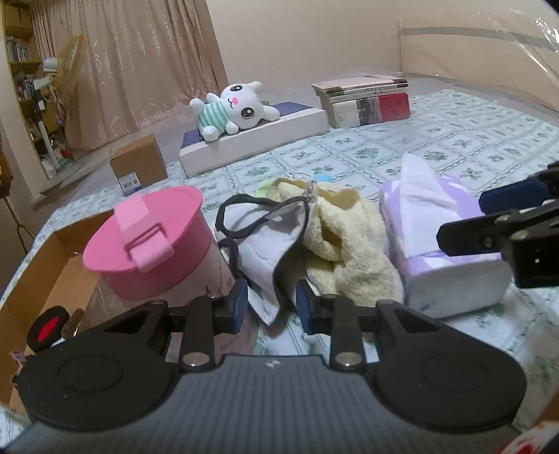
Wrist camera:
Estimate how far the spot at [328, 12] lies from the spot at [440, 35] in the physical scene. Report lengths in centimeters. Around 71.8 centimeters.
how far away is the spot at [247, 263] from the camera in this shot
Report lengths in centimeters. Around 21.5 centimeters.
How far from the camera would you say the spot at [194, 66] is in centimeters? Around 172.8 centimeters.
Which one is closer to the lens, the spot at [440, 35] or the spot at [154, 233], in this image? The spot at [154, 233].
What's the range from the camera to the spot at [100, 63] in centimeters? Around 149.6 centimeters.
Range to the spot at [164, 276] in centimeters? Around 13.3 centimeters.
